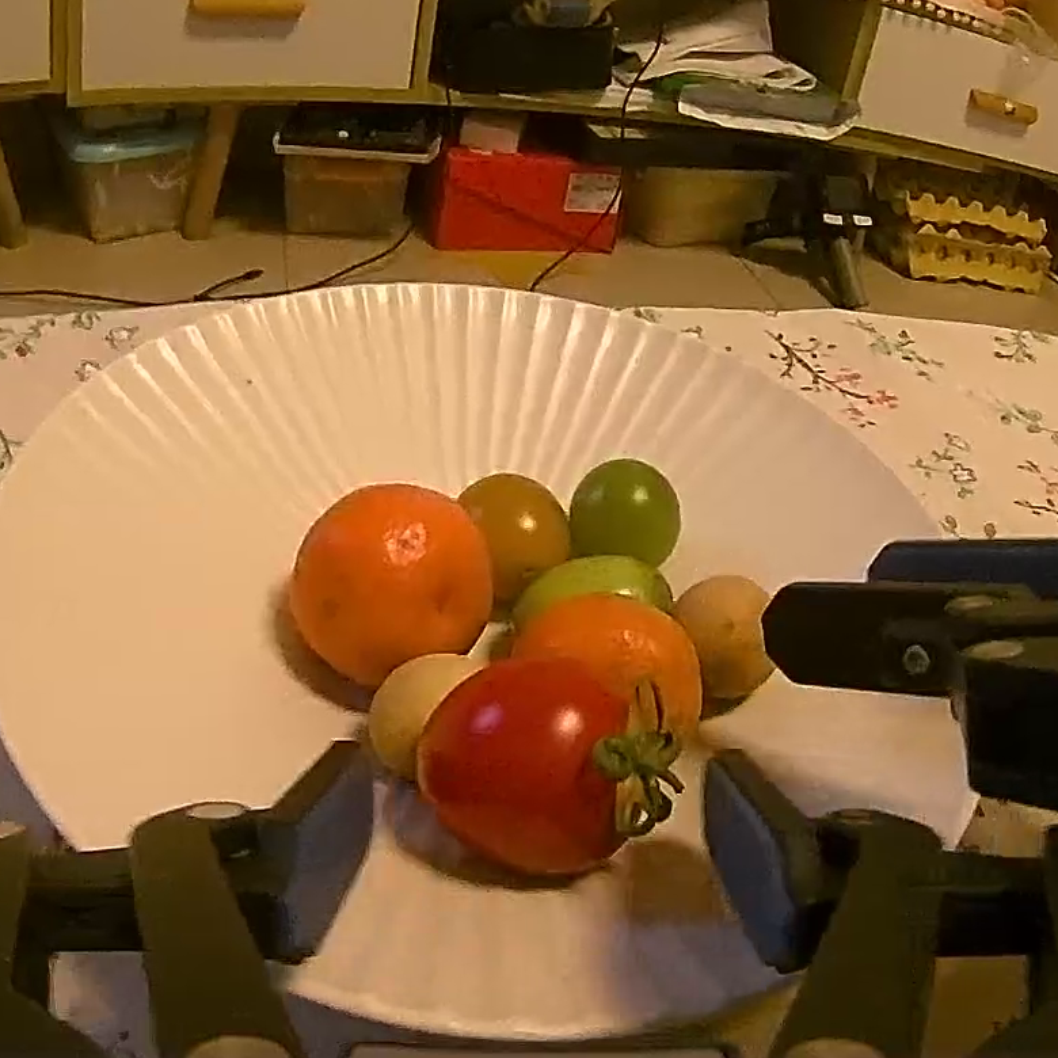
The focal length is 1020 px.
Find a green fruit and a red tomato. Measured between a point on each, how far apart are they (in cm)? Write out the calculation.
Green fruit: pixel (624, 512), depth ≈ 22.9 cm
Red tomato: pixel (526, 757), depth ≈ 15.1 cm
Difference across the image ≈ 4.4 cm
Depth difference = 22.9 - 15.1 = 7.8 cm
Straight-line distance = √(difference across the image² + depth difference²) = √(4.4² + 7.8²) = 9.0 cm
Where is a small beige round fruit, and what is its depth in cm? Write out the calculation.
Position in the image: (722, 616)
Edge pixels: (710, 579), (755, 690)
Size in the image = √((755 - 710)² + (690 - 579)²) = 120 px
True size ≈ 2.5 cm
Depth = focal length × true size / size in the image = 1020 × 2.5 / 120 = 21.2 cm
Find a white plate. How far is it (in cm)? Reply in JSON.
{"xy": [149, 518], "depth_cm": 20.9}
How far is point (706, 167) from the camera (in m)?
1.19
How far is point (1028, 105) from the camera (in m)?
1.18
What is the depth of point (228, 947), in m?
0.07
